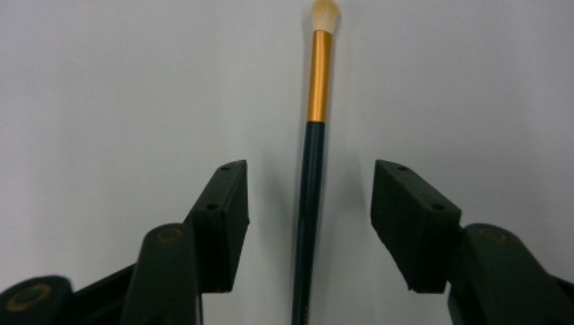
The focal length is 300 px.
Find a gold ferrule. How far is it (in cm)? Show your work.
Position in the image: (321, 37)
Opposite edges: (316, 121), (323, 31)
Apparent size = √((323 - 316)² + (121 - 31)²) = 90 px
Real size ≈ 3.7 cm
Distance = focal length × real size / apparent size = 300 × 3.7 / 90 = 12.3 cm
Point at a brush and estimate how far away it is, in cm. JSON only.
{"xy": [324, 16], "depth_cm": 11.9}
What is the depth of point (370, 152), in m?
0.119
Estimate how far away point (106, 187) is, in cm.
13.2
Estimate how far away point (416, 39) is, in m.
0.119
